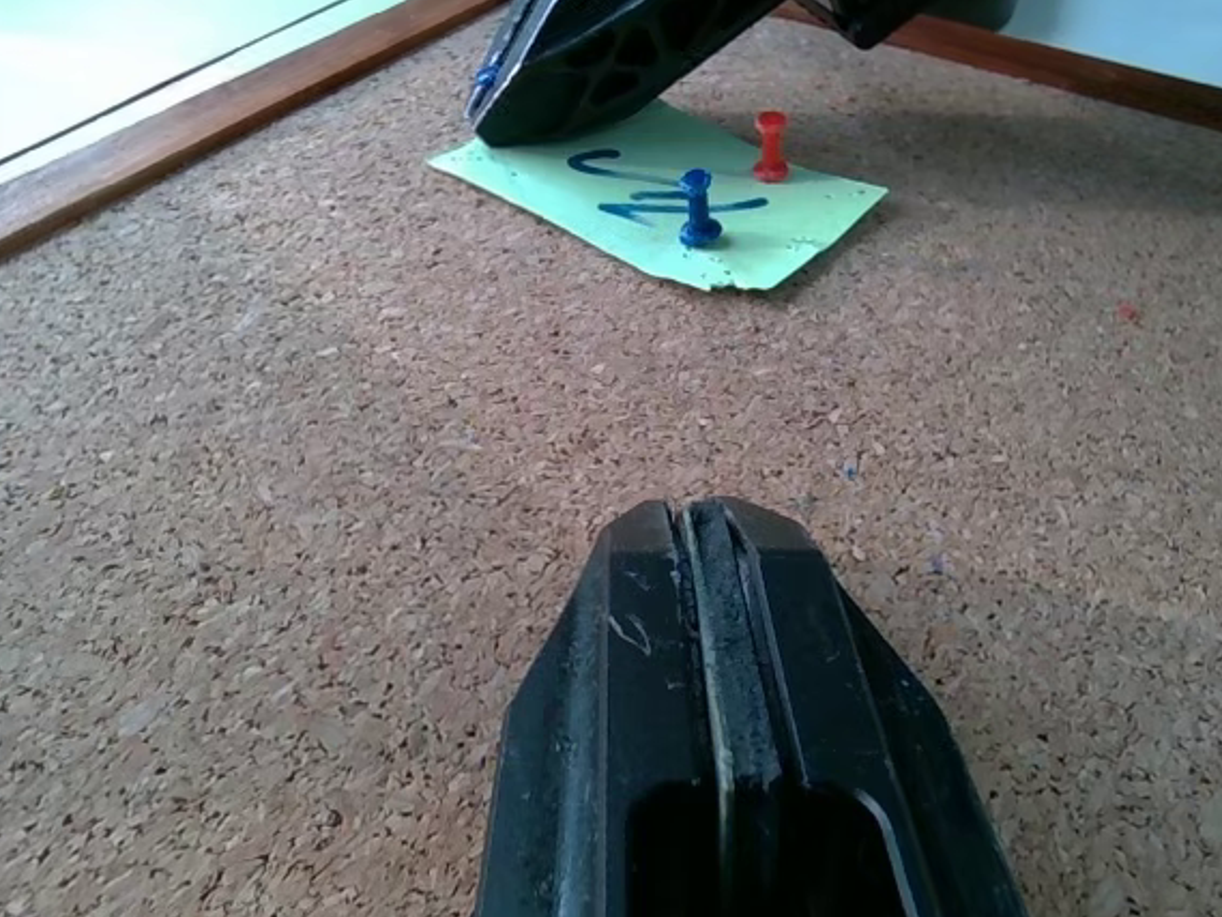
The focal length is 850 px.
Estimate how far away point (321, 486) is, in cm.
11.7
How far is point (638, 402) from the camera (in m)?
0.130
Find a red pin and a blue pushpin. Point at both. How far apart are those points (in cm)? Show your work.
Red pin: at (772, 168), depth ≈ 17.2 cm
Blue pushpin: at (701, 233), depth ≈ 15.6 cm
Difference in the image plane ≈ 2.4 cm
Depth difference = 17.2 − 15.6 = 1.6 cm
Straight-line distance = √(difference in the image plane² + depth difference²) = √(2.4² + 1.6²) = 2.9 cm
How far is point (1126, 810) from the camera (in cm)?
9.0
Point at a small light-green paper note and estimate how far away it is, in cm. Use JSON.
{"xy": [806, 213], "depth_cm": 16.4}
